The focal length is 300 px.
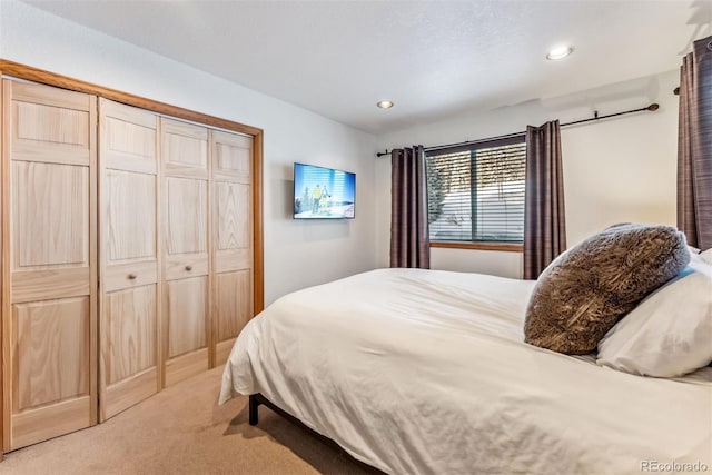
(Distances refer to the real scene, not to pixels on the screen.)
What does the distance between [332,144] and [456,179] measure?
1547 millimetres

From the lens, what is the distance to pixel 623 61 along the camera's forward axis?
7.47 feet

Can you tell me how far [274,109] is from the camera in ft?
9.64

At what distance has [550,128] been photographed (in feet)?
9.32

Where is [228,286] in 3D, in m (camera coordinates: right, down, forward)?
(-1.13, 0.44, 2.67)

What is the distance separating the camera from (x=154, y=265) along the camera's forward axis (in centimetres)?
218

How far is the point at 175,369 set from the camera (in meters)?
2.32

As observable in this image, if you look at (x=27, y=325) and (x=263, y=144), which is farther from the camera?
(x=263, y=144)

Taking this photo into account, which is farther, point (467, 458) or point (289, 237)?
point (289, 237)

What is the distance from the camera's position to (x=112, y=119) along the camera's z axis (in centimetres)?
196

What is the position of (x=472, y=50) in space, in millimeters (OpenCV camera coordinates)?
(810, -1301, 2094)

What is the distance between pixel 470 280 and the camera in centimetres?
240

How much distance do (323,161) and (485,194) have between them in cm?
188

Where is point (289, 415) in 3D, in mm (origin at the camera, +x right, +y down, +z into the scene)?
(-358, 962, 1625)

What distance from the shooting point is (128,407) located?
2.03 meters

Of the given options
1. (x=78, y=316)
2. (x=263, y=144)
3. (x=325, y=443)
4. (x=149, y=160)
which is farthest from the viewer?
(x=263, y=144)

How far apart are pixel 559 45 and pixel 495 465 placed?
8.16ft

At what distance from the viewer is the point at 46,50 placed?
1704 millimetres

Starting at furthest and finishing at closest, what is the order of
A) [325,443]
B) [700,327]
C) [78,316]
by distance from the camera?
[78,316], [325,443], [700,327]

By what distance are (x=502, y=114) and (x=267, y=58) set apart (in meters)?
2.40

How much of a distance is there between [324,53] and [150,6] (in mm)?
1027

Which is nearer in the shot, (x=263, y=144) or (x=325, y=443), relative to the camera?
(x=325, y=443)

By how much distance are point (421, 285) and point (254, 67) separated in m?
2.11
